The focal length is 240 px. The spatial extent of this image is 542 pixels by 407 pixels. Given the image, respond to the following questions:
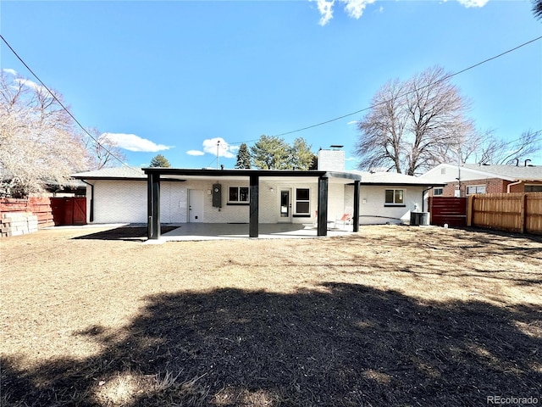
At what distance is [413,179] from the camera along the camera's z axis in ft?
49.7

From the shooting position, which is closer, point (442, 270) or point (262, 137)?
point (442, 270)

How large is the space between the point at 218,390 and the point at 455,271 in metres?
5.38

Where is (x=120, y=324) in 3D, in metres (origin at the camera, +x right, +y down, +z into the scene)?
(-1.77, 1.42, 2.80)

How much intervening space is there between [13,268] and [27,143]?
37.8 feet

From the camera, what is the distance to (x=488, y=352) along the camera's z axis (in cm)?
235

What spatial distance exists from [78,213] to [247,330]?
15.2 m

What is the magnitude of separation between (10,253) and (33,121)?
12.0m

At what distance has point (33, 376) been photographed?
1.94 meters

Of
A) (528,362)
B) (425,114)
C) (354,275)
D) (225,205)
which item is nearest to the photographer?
(528,362)

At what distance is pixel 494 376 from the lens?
6.57 feet

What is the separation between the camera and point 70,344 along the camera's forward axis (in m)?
2.39

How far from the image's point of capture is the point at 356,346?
8.04ft

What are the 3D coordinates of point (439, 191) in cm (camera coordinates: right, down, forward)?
(1471, -107, 2086)

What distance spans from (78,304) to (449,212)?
1650cm

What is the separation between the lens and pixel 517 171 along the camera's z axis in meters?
17.5

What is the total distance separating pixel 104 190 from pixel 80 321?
506 inches

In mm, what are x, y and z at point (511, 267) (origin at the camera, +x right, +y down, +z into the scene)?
(5407, 1440, 5367)

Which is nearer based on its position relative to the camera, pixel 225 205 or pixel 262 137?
pixel 225 205

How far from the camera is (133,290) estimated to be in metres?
3.88

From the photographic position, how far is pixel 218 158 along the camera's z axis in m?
24.8

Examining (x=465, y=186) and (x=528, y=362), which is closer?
(x=528, y=362)

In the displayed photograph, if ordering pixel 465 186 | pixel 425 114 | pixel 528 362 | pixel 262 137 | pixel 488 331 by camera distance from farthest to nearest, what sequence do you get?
pixel 262 137 → pixel 425 114 → pixel 465 186 → pixel 488 331 → pixel 528 362
